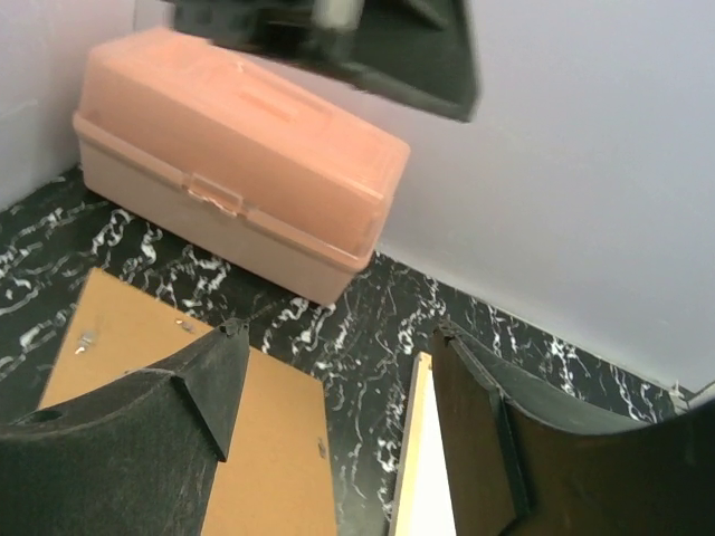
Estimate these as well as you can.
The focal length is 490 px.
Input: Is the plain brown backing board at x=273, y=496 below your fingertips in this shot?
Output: yes
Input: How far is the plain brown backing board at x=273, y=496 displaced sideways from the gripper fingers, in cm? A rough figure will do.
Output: left 8 cm
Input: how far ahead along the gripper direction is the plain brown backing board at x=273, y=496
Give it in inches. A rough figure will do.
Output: 2 in
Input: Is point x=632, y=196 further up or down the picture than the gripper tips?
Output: up
